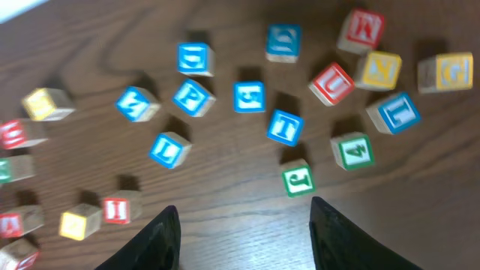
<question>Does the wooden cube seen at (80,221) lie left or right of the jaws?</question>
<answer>left</answer>
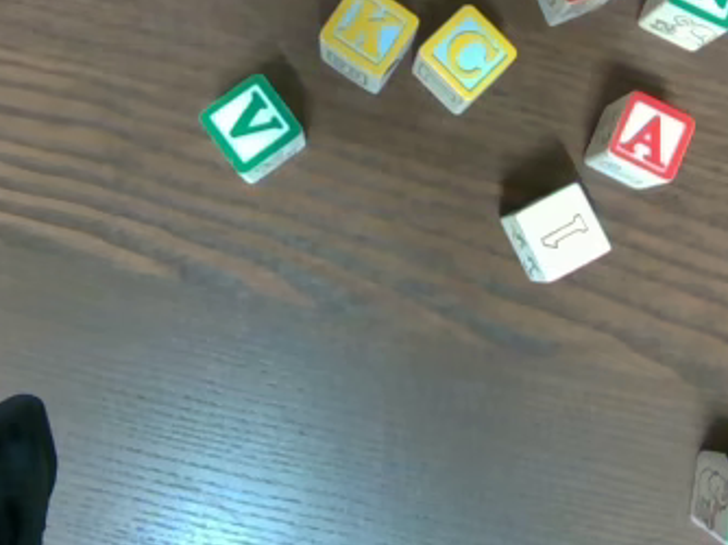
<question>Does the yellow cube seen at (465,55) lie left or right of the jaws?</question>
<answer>right</answer>
